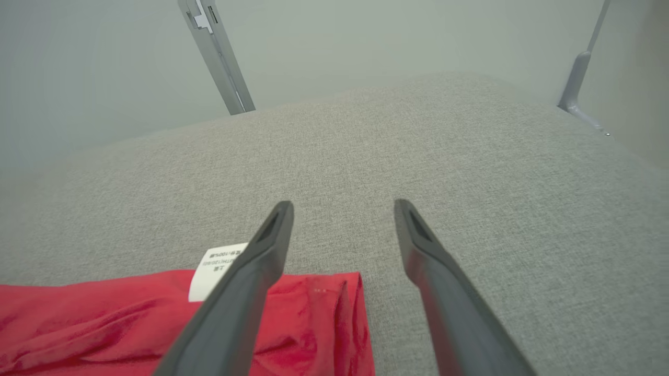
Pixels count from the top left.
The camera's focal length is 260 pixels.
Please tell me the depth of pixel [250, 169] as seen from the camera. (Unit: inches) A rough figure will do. 11 in
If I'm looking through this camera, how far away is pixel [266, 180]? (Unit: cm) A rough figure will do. 25 cm
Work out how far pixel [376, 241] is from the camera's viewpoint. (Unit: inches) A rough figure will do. 7 in
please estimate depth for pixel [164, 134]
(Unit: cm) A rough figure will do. 40 cm
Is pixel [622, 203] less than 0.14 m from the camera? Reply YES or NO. NO
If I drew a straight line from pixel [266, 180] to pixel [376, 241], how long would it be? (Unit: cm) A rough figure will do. 12 cm
